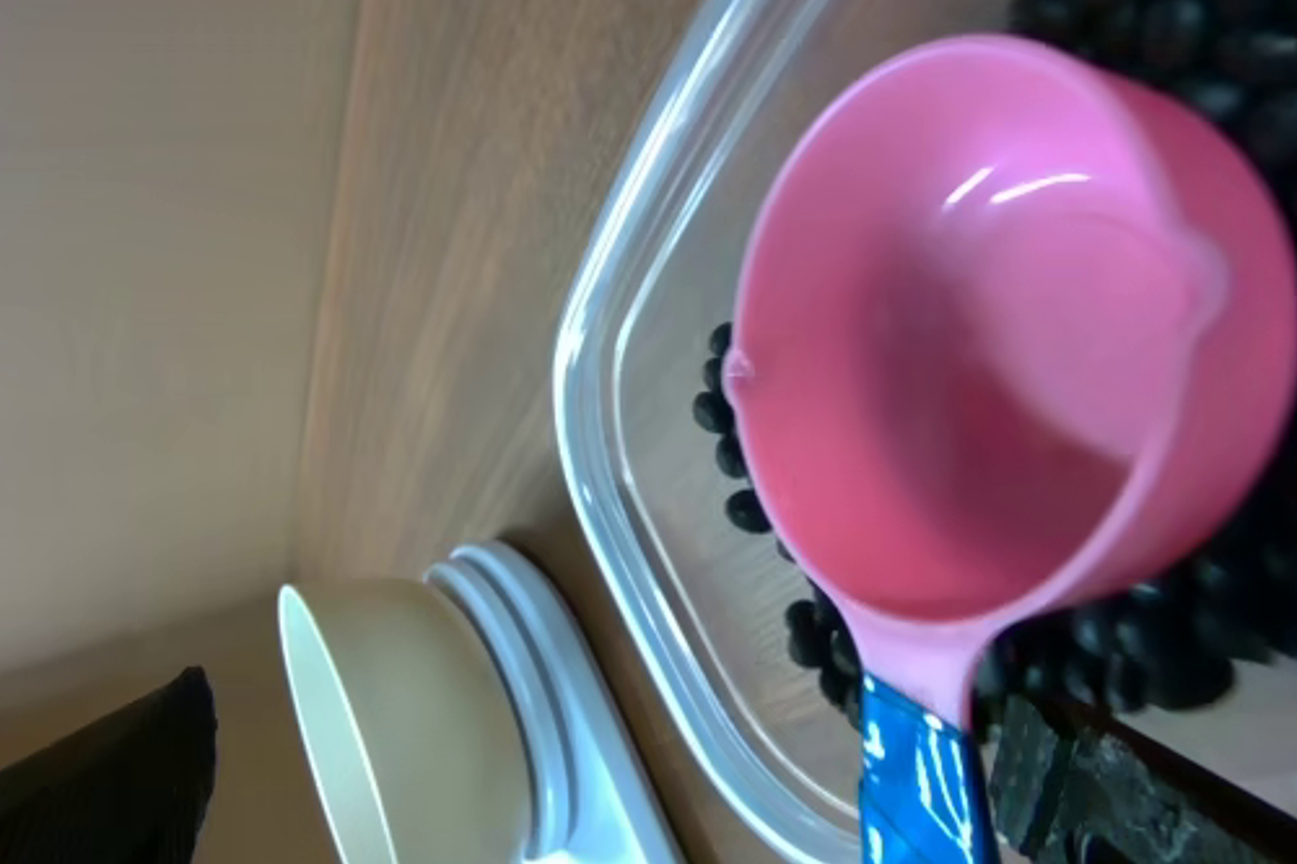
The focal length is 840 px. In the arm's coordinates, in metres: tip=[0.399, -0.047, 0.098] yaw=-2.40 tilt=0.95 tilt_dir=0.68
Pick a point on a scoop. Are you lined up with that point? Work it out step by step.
Scoop: at (1012, 361)
Going straight down, the gripper lands at: (909, 585)
Offset right in the image ≈ -0.003 m
Offset up in the image ≈ 0.029 m
Image right, in the arm's axes = (cos(yaw), sin(yaw)) = (cos(-2.40), sin(-2.40)) = (-0.737, -0.675)
Image up, in the arm's axes = (-sin(yaw), cos(yaw)) = (0.675, -0.737)
Move = offset right × image right + offset up × image up = -0.003 × (-0.737, -0.675) + 0.029 × (0.675, -0.737) = (0.022, -0.019) m
Target = tip + move = (0.399, -0.047) + (0.022, -0.019) = (0.421, -0.066) m
Distance to move = √(0.022² + (-0.019)²) = 0.029 m
Lined up (within 0.02 m)? 0.029 ≥ 0.02, so no
